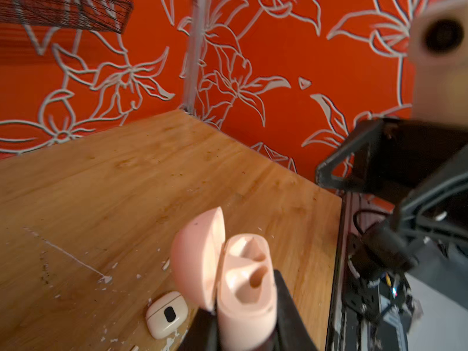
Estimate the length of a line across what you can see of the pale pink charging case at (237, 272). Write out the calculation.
Physical size ≈ 3.2 cm
Edge pixels: (197, 304), (269, 249)
Size in pixels = √((269 − 197)² + (304 − 249)²) = 91 px
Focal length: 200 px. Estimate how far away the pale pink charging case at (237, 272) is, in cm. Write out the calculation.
Depth = focal length × physical size ÷ size in pixels = 200 × 3.2 ÷ 91 = 7.0 cm
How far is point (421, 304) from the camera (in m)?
0.430
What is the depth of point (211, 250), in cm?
7.3
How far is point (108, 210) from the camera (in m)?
0.397
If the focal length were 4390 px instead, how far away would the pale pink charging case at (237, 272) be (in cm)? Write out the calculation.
Depth = focal length × physical size ÷ size in pixels = 4390 × 3.2 ÷ 91 = 154.4 cm
